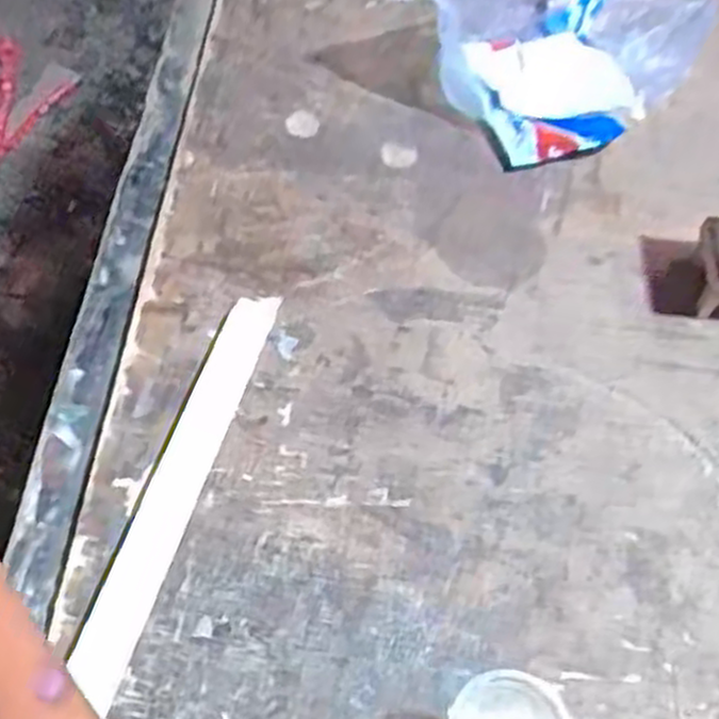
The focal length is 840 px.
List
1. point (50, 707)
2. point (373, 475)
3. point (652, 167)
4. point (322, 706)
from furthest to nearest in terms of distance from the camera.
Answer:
point (652, 167) → point (373, 475) → point (322, 706) → point (50, 707)

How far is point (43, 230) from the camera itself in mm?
1762

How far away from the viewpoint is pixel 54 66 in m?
2.068

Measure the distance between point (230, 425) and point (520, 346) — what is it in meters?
0.255

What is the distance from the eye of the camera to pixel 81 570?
2.002 ft

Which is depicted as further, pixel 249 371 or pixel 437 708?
pixel 249 371

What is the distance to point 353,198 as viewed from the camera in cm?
81.1

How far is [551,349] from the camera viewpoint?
72.6 centimetres

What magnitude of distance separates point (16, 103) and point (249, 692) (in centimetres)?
181.1

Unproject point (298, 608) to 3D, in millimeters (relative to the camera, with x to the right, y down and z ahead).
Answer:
(-44, 181, 602)

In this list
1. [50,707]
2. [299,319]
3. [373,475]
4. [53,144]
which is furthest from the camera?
[53,144]

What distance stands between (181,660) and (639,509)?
14.38 inches

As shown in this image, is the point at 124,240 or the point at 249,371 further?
the point at 124,240

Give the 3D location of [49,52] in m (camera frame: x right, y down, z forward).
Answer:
(-0.759, -0.748, 2.105)

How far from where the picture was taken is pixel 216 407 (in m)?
0.684

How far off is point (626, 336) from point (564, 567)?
8.87 inches

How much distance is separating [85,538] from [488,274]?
412 millimetres

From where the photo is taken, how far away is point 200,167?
828 millimetres

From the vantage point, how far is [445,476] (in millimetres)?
667

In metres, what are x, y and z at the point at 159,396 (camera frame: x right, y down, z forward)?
(-0.166, 0.031, 0.693)

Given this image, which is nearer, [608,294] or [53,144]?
[608,294]

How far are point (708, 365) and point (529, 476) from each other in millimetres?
197

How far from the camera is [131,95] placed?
6.335ft
